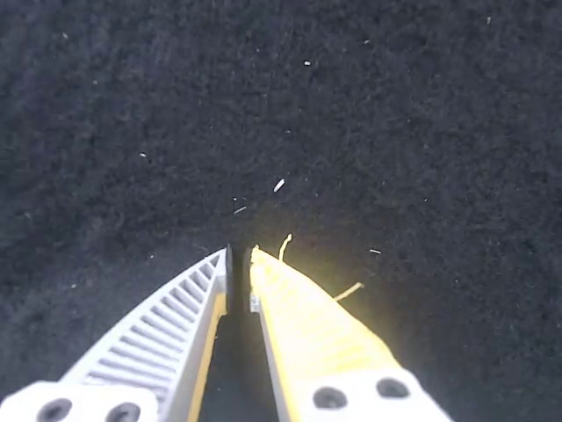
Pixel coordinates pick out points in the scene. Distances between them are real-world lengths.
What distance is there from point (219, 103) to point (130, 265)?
6.1cm

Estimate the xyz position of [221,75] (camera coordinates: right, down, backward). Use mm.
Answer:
(-16, -43, -132)

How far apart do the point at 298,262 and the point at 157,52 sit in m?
0.08

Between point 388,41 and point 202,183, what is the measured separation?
80 mm

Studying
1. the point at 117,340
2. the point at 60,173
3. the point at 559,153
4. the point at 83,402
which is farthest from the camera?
the point at 559,153

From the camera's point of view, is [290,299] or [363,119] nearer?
[290,299]

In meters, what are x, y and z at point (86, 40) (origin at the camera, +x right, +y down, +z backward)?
(-0.058, -0.052, -0.126)

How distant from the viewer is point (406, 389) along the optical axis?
74mm

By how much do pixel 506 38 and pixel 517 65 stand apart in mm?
11

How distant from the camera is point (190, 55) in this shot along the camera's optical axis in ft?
0.43

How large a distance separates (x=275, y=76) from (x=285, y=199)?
0.04 metres

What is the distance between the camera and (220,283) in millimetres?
116

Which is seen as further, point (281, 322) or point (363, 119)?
point (363, 119)

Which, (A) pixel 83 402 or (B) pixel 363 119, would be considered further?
(B) pixel 363 119

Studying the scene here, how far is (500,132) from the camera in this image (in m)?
0.15

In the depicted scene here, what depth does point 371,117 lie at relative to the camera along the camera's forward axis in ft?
0.46

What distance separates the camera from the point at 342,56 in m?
0.14

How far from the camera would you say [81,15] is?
0.12m

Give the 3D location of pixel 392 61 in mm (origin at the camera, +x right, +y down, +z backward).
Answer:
(42, -50, -139)

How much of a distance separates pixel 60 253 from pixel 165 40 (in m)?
0.08

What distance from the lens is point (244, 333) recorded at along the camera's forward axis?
138 mm

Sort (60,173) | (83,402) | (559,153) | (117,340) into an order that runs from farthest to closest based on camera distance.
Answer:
(559,153) → (60,173) → (117,340) → (83,402)

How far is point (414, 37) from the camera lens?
5.48 inches
